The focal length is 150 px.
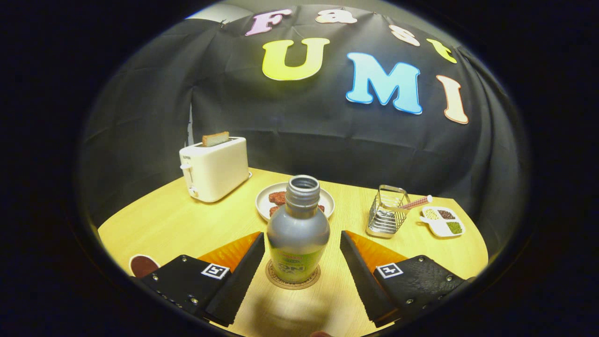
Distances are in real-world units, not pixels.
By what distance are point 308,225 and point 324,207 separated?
0.250 metres

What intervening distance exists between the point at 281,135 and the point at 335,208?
44.5 cm

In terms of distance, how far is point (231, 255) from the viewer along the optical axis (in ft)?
0.300

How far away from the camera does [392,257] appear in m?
0.084

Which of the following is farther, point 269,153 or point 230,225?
point 269,153

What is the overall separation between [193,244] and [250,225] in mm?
150

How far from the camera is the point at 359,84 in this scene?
0.473 metres

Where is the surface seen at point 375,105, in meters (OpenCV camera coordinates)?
(0.279, -0.309, 0.490)

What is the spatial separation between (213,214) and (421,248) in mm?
520

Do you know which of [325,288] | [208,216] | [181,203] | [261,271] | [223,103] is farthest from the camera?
[223,103]

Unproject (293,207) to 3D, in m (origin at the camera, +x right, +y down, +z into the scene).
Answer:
(-0.008, 0.029, 0.114)

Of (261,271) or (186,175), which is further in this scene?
(186,175)

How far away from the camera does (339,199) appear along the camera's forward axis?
16.85 inches

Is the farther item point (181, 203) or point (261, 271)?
point (181, 203)

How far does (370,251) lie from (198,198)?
46.6cm

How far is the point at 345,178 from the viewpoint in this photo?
64.1cm

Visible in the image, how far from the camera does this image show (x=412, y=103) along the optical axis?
1.414 ft

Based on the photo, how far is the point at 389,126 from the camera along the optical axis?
50.3cm

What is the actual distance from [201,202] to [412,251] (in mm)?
574

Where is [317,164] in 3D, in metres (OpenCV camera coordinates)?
(0.062, -0.050, 0.657)

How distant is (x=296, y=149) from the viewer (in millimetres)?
663

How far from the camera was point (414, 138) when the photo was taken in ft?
1.580

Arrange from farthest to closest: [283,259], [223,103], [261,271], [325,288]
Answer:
1. [223,103]
2. [261,271]
3. [325,288]
4. [283,259]
